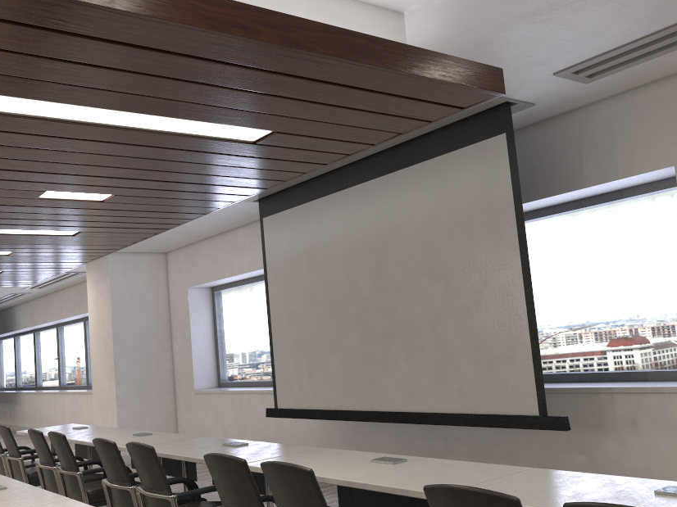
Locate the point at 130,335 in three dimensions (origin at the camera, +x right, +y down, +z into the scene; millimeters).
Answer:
(-2907, 1147, 10147)

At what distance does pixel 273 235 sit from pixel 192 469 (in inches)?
100

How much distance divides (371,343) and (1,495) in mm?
3188

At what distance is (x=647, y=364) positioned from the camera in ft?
17.4

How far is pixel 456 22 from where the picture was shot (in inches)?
143

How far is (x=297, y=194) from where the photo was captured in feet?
22.9

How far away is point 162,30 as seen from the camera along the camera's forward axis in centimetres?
239

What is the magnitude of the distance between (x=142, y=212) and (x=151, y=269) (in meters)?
5.37

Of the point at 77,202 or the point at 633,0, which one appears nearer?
the point at 633,0

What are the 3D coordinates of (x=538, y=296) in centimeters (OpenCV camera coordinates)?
(167, 36, 606)

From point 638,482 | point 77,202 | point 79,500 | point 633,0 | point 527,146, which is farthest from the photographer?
point 527,146

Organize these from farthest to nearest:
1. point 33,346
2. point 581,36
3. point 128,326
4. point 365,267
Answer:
point 33,346 > point 128,326 > point 365,267 > point 581,36

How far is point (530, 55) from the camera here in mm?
4176

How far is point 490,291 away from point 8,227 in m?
3.56

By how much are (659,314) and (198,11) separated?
13.7ft

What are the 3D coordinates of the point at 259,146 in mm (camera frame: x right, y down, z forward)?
(-419, -568, 3854)

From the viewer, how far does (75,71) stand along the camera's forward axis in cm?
266

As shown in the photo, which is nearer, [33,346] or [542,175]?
[542,175]

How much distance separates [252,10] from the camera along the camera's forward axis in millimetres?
2532

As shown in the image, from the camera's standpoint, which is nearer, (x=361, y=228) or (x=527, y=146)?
(x=527, y=146)

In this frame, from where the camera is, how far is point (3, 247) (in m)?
6.26

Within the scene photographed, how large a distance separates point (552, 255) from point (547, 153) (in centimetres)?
92

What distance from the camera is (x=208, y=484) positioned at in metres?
7.85
